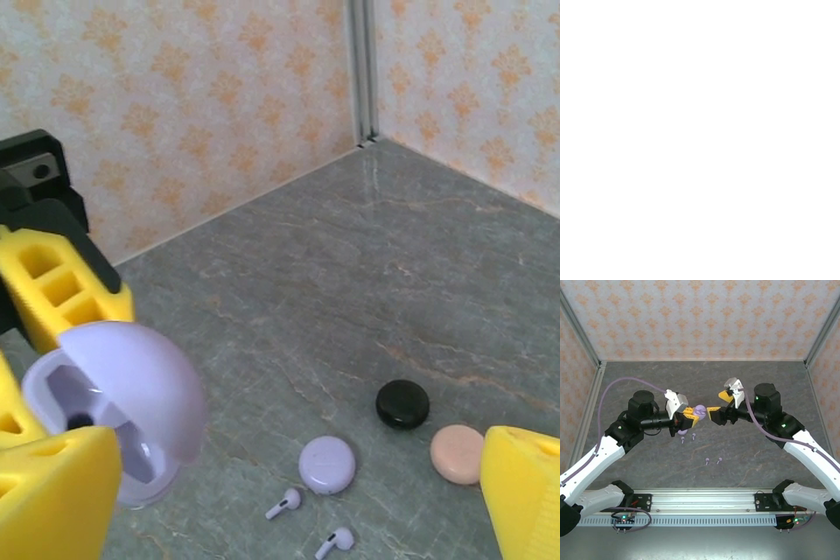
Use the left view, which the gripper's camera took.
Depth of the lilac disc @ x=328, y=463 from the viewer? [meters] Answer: Approx. 0.389 m
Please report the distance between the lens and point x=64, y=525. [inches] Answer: Approx. 3.0 in
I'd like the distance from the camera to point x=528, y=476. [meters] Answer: Approx. 0.075 m
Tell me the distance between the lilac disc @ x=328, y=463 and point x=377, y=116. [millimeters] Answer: Approx. 687 mm
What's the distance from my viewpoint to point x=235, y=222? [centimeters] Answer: Approx. 72.0 cm
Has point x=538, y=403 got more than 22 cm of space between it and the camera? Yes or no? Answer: Yes
